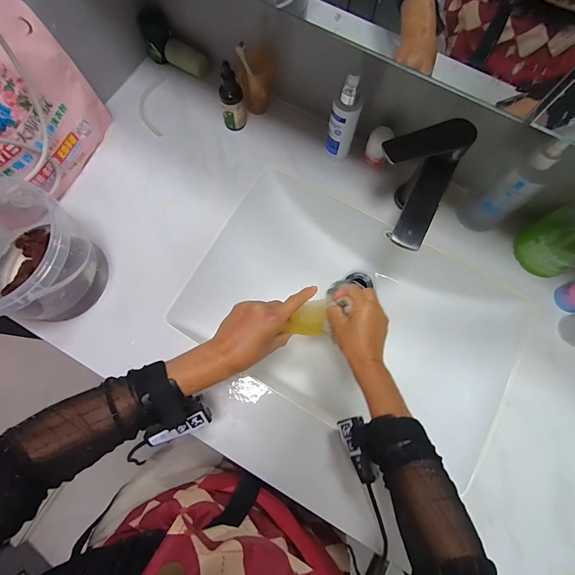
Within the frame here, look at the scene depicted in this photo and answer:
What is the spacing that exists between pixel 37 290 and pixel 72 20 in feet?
1.31

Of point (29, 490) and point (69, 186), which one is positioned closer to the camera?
point (29, 490)

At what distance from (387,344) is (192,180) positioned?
0.47 metres

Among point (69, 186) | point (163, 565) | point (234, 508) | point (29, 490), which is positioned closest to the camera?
point (163, 565)

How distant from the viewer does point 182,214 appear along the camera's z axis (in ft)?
1.74

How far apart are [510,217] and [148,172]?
59.4cm

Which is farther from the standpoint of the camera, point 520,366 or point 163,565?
point 520,366

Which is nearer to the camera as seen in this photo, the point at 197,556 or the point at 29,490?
the point at 197,556

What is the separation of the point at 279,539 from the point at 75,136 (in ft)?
2.06

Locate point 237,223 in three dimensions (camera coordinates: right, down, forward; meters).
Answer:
(-0.082, -0.105, 0.533)

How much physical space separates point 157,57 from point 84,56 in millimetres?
136

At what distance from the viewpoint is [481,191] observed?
1.563ft

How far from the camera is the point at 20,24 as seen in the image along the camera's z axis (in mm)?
400

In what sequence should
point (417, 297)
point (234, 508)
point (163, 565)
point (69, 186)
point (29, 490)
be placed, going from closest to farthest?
1. point (163, 565)
2. point (29, 490)
3. point (234, 508)
4. point (69, 186)
5. point (417, 297)

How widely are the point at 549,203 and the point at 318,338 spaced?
41.2 centimetres

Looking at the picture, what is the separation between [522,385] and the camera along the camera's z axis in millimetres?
462

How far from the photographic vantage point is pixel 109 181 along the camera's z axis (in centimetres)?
53.8

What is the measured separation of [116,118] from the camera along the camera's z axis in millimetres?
571

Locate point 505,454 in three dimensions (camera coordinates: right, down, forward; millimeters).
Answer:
(294, 226, 440)

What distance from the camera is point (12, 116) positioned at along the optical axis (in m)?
0.41

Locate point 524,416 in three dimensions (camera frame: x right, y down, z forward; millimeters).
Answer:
(328, 178, 451)

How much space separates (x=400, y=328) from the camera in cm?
63.4

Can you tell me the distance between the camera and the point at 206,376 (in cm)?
35.2
